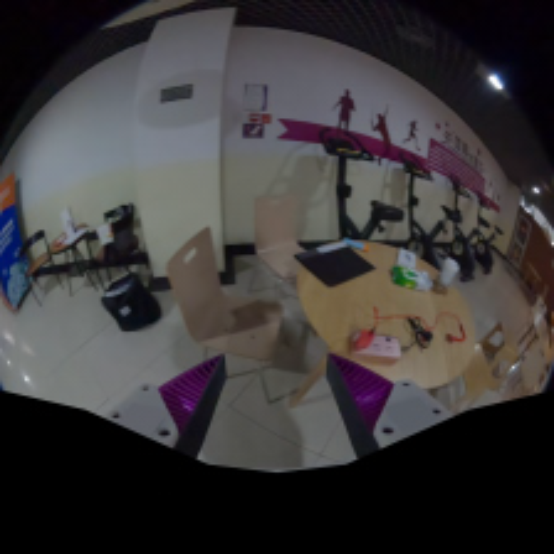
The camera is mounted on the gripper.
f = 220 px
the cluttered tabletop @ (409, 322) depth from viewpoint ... 2.2 ft
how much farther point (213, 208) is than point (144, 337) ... 0.8 ft
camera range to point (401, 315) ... 2.3 ft
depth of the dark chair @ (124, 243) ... 4.7 ft
